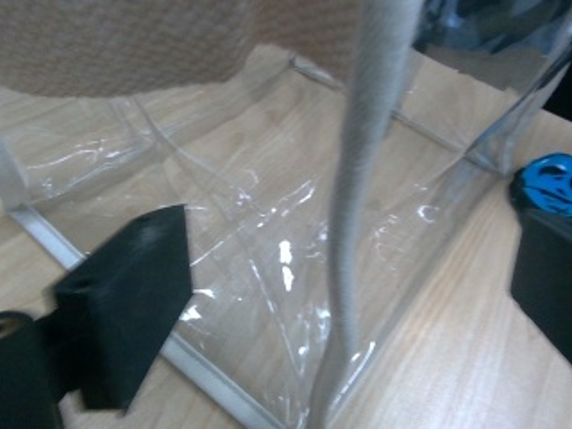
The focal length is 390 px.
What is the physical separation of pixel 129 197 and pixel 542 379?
0.248 meters

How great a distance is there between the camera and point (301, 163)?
26.9 centimetres

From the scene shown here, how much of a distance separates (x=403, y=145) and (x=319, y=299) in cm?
14.7

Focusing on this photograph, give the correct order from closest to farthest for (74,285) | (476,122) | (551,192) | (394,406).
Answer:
1. (74,285)
2. (394,406)
3. (551,192)
4. (476,122)

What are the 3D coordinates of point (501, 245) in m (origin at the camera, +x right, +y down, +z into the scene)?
(0.137, 0.020, 0.236)

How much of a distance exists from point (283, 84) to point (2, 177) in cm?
20.5

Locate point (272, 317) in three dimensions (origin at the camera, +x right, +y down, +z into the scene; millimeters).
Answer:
(-6, 52, 198)

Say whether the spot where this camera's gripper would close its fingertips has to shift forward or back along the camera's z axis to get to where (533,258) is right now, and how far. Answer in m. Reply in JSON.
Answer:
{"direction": "back", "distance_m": 0.027}

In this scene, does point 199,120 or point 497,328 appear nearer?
point 497,328

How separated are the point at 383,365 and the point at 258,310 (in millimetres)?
68

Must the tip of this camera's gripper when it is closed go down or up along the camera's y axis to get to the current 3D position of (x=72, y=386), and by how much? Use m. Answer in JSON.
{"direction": "down", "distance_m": 0.021}

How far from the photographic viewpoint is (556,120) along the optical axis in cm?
32.6

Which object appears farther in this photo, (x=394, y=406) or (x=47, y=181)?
(x=47, y=181)

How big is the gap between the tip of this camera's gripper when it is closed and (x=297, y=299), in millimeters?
101

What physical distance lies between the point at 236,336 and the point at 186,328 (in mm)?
25

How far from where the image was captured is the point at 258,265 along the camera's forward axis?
8.53 inches

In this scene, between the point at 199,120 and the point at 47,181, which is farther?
the point at 199,120

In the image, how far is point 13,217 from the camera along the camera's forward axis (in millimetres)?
228

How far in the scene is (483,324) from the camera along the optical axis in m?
0.202

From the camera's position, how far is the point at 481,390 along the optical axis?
0.591ft

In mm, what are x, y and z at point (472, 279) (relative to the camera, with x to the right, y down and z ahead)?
(110, 38, 219)

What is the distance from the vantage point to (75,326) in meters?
0.066

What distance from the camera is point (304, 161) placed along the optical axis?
271mm

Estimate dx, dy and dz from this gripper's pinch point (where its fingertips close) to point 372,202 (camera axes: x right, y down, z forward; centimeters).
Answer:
(3.8, -1.5, 13.9)

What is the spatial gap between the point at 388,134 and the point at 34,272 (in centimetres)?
24.4

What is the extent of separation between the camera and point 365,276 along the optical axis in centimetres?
21.7

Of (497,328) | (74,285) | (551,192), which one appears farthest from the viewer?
(551,192)
